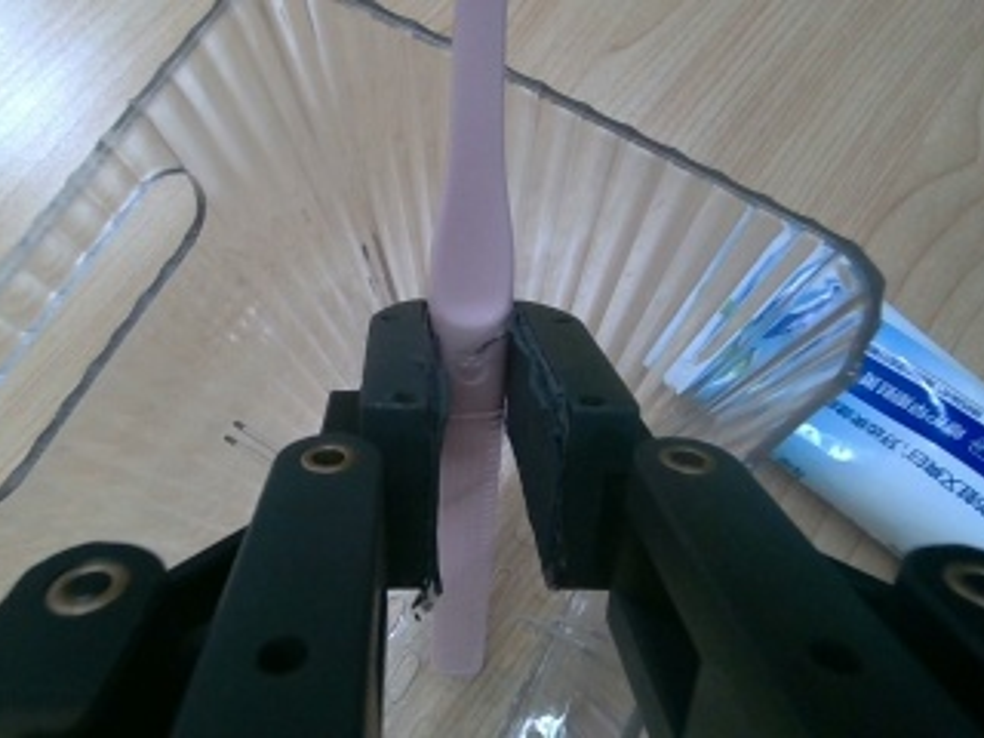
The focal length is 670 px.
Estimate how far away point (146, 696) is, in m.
0.056
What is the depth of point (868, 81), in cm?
20.7
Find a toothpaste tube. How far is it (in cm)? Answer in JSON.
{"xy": [917, 453], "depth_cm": 14.8}
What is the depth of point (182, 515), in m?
0.183
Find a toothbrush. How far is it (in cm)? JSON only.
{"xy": [468, 296], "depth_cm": 9.8}
